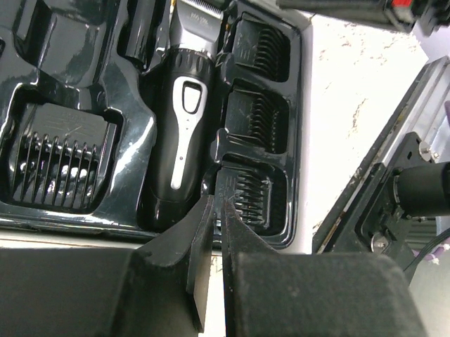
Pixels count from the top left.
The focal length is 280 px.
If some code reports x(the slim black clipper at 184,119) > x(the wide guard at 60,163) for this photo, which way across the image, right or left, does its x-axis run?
Right
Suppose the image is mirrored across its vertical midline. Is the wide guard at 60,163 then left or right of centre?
Right
